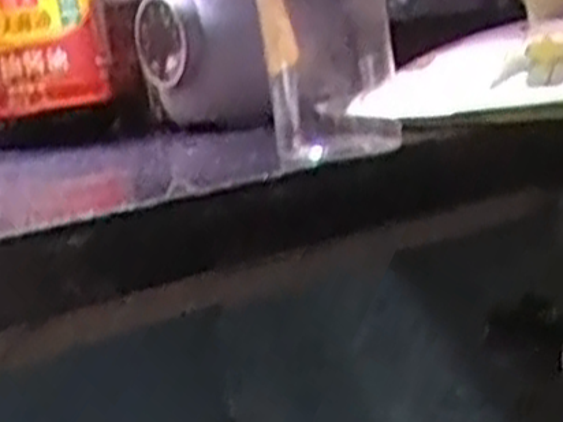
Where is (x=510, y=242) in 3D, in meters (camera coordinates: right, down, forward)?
(0.137, 0.019, 0.613)

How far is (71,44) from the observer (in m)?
0.720

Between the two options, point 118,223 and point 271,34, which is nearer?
point 118,223

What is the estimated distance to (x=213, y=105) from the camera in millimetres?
672

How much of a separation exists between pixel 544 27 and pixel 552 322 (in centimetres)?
19.8

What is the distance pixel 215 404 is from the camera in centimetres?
95.8

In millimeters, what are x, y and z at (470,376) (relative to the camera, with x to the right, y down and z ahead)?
(130, 113, 705)

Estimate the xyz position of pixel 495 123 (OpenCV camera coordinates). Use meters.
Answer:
(0.106, -0.043, 0.508)

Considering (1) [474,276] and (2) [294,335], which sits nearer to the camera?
(1) [474,276]

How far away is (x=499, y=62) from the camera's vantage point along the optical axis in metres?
0.523

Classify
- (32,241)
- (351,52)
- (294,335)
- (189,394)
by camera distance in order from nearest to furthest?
(32,241) < (351,52) < (294,335) < (189,394)

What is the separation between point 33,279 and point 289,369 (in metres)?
0.500

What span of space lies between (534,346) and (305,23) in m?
0.291

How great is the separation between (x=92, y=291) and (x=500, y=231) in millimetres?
292

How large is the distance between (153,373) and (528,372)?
1.212ft

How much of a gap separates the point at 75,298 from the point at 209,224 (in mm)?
65

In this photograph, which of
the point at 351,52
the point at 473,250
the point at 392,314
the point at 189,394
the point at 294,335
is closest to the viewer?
the point at 351,52

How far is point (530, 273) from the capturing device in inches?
24.68

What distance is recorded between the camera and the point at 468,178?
0.538m

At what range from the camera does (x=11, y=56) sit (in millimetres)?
704

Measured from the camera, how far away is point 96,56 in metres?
0.742

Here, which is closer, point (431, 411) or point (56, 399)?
point (431, 411)

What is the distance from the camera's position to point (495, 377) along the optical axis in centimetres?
69.5
